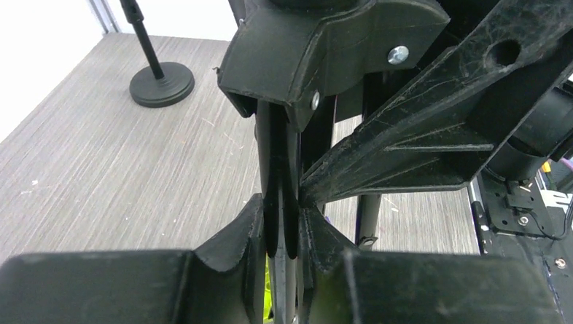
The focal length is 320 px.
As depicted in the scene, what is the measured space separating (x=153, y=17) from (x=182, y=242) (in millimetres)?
530

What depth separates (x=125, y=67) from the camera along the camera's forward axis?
60.5 centimetres

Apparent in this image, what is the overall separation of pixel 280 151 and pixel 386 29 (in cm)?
4.8

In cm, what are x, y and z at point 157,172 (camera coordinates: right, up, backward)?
(-18.3, -1.6, -44.5)

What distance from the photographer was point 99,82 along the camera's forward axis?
577 millimetres

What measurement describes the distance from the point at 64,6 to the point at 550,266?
2.883ft

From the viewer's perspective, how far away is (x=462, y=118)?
12.3 cm

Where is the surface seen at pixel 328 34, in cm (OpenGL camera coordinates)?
(1.0, 3.1, -7.8)

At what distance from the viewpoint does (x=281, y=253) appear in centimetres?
12.0

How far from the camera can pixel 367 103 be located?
0.13m

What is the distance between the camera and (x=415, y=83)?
102 millimetres

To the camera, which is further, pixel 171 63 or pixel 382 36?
pixel 171 63

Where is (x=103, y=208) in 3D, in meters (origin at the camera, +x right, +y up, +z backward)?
(-0.241, -0.062, -0.411)

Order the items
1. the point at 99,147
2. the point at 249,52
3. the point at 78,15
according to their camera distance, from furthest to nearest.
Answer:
the point at 78,15
the point at 99,147
the point at 249,52

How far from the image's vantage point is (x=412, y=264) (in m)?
0.03

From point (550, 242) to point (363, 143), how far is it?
39.2 centimetres

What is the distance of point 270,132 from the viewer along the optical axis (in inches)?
3.58

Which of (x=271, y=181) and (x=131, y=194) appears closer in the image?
(x=271, y=181)

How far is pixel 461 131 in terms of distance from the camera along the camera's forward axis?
12.4 cm

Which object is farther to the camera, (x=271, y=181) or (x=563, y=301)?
(x=563, y=301)

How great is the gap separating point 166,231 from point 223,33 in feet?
1.49

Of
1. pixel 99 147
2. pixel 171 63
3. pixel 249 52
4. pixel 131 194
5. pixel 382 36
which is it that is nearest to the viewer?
pixel 249 52
